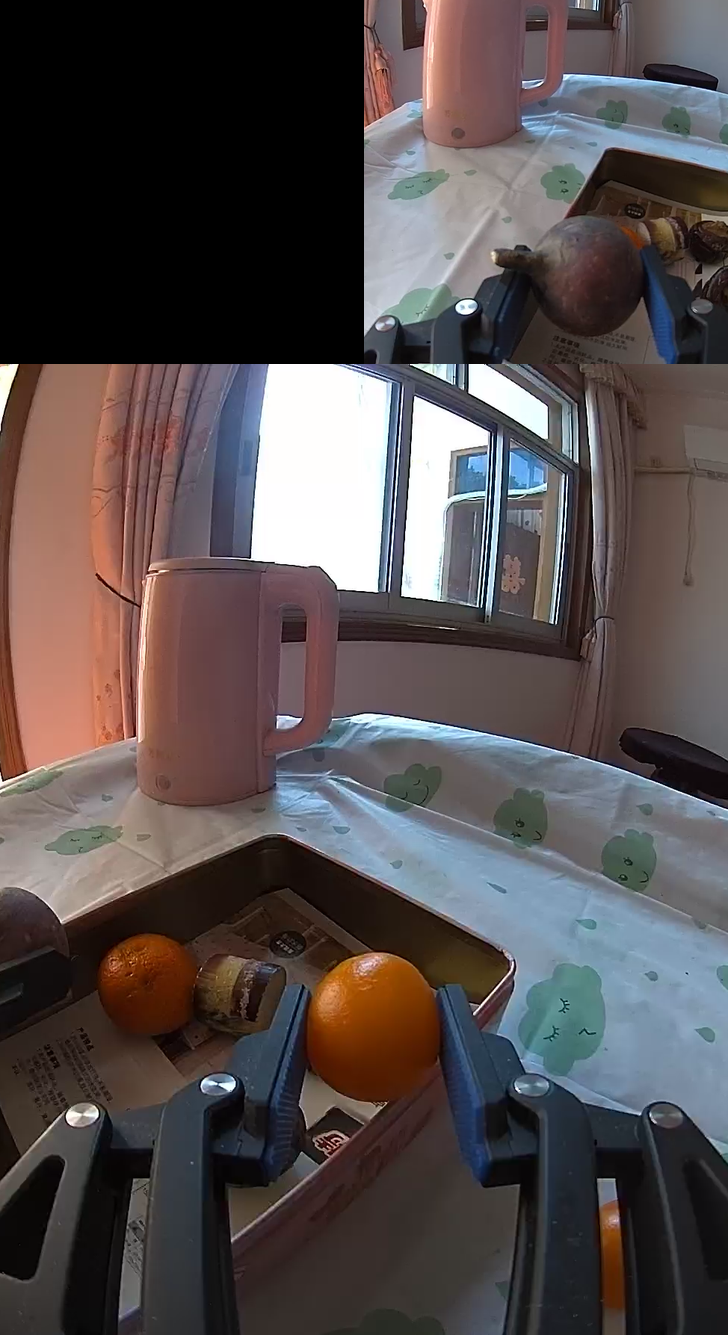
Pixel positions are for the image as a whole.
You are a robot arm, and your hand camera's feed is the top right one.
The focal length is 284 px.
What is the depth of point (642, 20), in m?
2.222
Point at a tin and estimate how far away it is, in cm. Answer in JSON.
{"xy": [666, 165], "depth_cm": 23.8}
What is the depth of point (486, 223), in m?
0.216
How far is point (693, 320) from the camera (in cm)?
7.1
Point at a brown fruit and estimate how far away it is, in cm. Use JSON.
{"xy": [587, 276], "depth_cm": 9.1}
